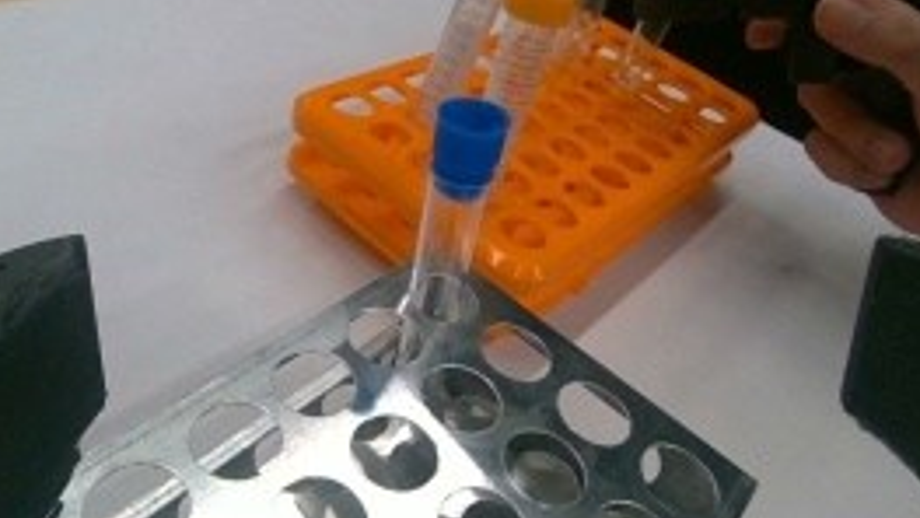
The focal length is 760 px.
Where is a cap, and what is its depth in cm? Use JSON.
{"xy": [470, 131], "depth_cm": 16.0}
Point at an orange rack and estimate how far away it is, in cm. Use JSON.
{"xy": [617, 152], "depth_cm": 33.3}
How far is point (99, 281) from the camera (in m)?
0.27
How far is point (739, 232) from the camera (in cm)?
40.2
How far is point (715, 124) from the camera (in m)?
0.38
